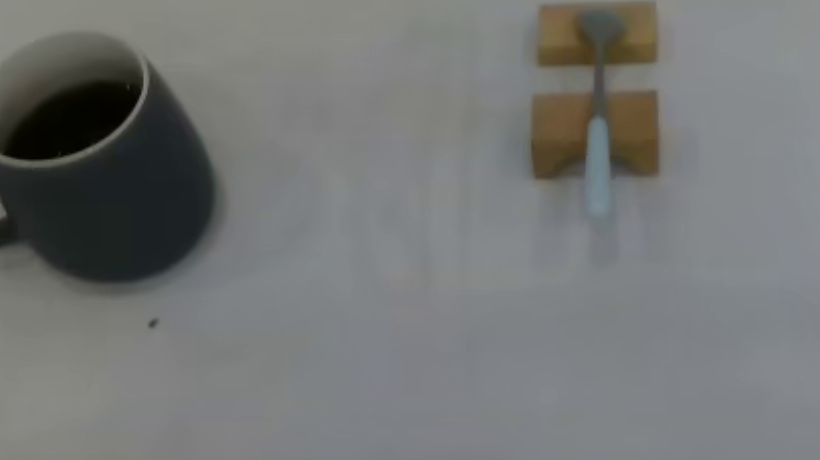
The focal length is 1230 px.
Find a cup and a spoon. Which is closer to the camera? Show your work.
Cup: pixel (112, 208), depth ≈ 53.7 cm
Spoon: pixel (602, 27), depth ≈ 62.1 cm
Depths: 53.7 < 62.1
Closer: cup
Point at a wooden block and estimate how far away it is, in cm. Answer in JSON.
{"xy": [562, 47], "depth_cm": 62.4}
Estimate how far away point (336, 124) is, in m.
0.625
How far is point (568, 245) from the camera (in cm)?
58.5
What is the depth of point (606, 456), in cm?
53.4
